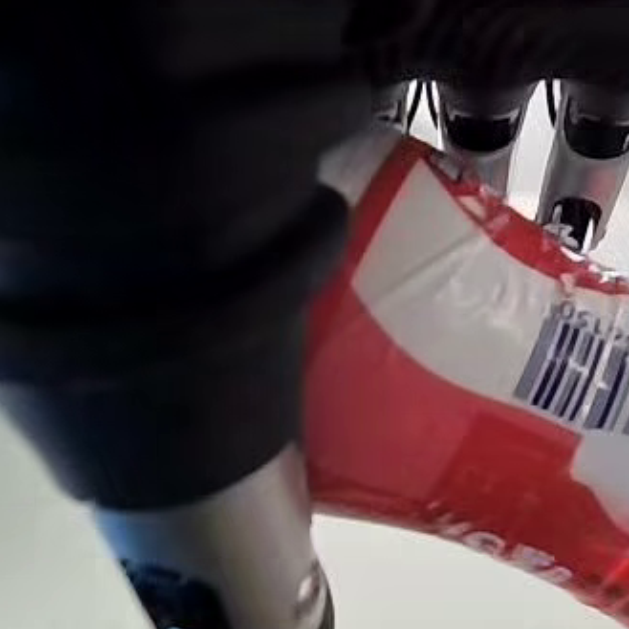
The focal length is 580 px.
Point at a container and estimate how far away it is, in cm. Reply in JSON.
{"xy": [555, 440], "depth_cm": 8.6}
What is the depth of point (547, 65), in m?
0.085
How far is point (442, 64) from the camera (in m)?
0.080
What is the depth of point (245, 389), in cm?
6.1
